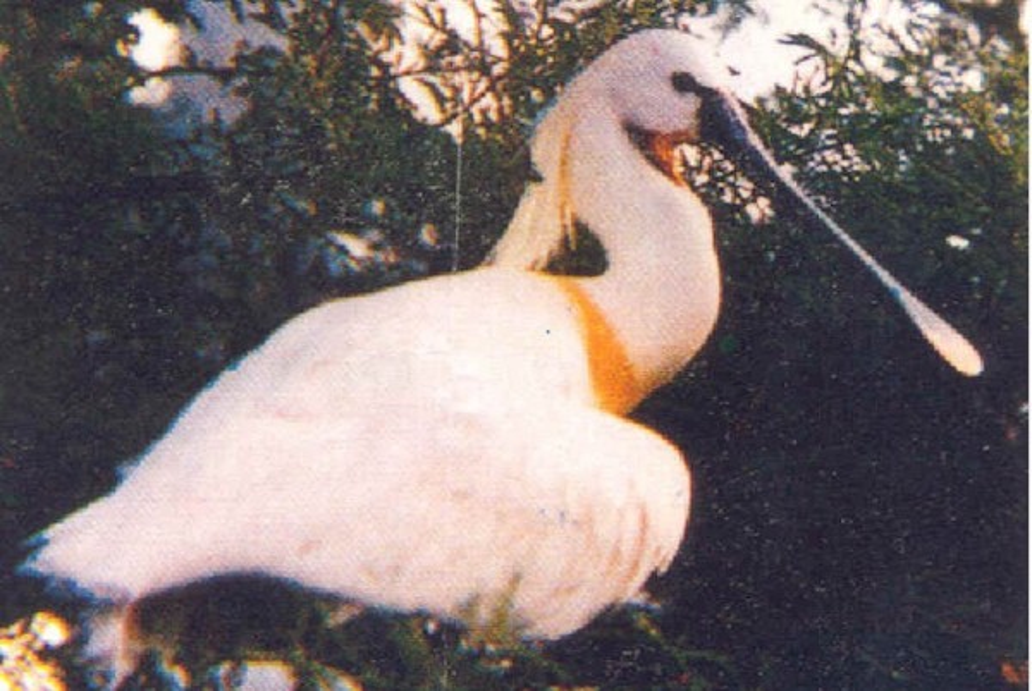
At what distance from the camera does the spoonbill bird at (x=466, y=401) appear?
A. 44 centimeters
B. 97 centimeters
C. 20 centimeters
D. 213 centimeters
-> B.
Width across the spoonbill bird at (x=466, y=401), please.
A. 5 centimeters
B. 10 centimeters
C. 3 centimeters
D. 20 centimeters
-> D.
